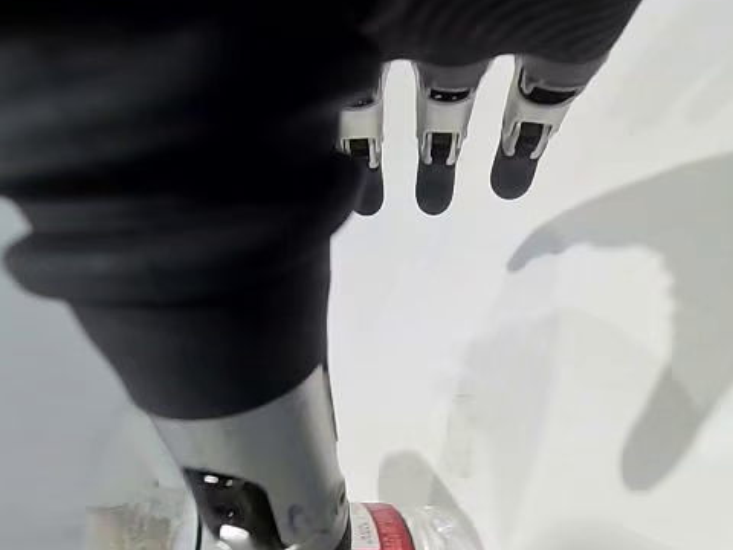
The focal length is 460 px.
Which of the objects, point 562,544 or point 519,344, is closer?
point 562,544

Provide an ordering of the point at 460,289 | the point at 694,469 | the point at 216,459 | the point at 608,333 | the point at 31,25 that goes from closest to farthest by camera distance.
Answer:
1. the point at 31,25
2. the point at 216,459
3. the point at 694,469
4. the point at 608,333
5. the point at 460,289

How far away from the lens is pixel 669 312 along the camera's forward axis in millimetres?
139

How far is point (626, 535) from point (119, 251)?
0.149 m

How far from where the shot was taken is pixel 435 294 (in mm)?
260

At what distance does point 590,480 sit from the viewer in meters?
0.142

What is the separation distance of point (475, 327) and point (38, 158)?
0.650ft

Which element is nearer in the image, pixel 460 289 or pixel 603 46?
pixel 603 46

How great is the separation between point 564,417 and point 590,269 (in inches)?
2.19

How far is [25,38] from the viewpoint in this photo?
0.037 metres

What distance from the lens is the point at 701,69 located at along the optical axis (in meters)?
0.159

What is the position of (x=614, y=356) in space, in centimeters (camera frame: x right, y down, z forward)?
(8.2, 2.7, 15.0)

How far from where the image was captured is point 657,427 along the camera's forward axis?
0.129 m

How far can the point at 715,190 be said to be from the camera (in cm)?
14.1

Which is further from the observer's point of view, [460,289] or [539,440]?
[460,289]

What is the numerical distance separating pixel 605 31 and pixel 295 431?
0.226ft

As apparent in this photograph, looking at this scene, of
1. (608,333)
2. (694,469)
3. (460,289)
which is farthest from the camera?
(460,289)

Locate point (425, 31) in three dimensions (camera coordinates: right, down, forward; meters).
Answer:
(0.007, -0.027, 0.055)

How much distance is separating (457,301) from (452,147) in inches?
4.09

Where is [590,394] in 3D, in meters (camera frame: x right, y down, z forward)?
(0.077, 0.041, 0.154)

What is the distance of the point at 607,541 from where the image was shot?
0.427 feet

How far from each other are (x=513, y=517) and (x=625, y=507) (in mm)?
46

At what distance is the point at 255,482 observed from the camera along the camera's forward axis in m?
0.065
